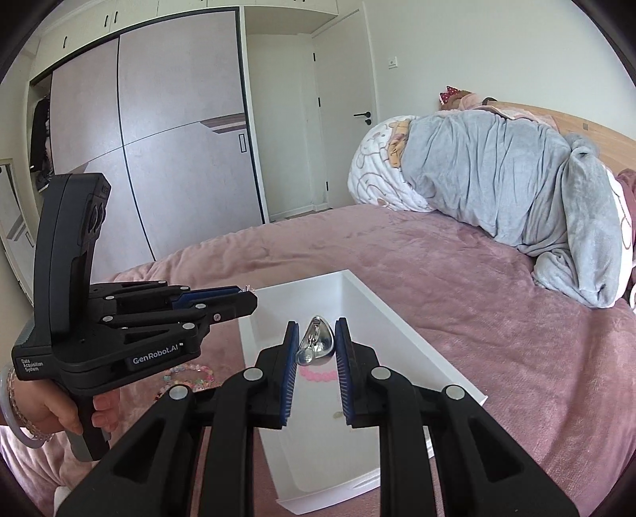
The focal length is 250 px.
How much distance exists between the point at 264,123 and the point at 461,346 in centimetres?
240.2

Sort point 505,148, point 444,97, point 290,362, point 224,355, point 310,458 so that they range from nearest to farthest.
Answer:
point 290,362 < point 310,458 < point 224,355 < point 505,148 < point 444,97

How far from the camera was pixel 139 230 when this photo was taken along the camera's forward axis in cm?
140.3

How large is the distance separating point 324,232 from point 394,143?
42.3 cm

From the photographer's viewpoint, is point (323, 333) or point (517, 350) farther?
point (517, 350)

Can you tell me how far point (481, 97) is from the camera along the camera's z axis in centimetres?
82.0

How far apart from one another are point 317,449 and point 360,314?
199 millimetres

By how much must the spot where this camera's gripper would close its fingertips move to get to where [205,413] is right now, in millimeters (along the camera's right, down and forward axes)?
(-36, 10, -69)

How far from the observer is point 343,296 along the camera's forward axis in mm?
401

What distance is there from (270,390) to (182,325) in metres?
0.071

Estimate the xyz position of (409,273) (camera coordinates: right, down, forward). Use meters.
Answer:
(0.208, 0.019, 0.525)

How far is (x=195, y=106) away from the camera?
1263 mm

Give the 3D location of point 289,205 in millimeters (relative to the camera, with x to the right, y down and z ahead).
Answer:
(-304, -644, 2595)

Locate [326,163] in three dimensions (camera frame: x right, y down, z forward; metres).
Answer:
(0.097, -1.095, 2.484)

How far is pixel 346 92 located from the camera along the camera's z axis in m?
1.783

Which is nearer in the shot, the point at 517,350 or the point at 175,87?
the point at 517,350

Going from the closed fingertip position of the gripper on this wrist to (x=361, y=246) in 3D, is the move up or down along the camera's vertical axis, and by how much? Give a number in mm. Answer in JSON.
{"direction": "up", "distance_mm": 83}

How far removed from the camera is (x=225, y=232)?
5.761 ft

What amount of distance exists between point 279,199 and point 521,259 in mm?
2310

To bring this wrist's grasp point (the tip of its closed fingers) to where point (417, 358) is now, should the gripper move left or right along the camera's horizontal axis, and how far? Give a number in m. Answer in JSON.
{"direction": "right", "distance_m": 0.104}

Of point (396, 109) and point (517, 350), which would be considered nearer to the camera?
point (517, 350)

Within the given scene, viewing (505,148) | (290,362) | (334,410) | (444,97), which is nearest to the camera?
(290,362)

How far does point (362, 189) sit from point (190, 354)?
0.906m

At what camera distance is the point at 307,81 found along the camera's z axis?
2.035 meters

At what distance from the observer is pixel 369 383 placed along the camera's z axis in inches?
2.92

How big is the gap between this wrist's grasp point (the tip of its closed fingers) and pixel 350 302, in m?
0.257

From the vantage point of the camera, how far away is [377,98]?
5.018 feet
